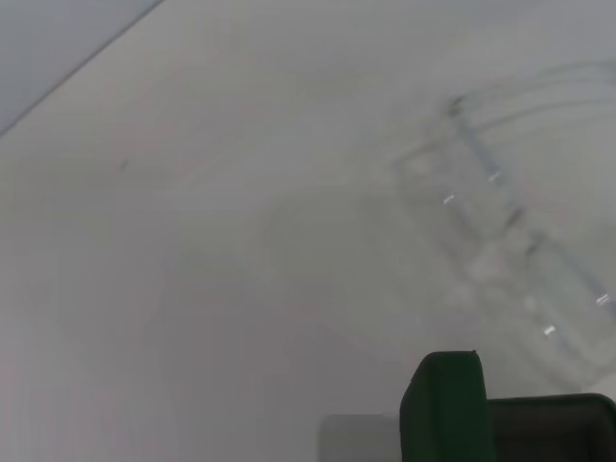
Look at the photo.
Give the depth of the point at column 364, row 329 relative to the camera.
Answer:
38.5 centimeters
does the point at column 294, row 256 exceed 30 centimeters in distance from the camera
Answer:
yes
the depth at the point at column 571, row 272?
Answer:
37.6 centimeters
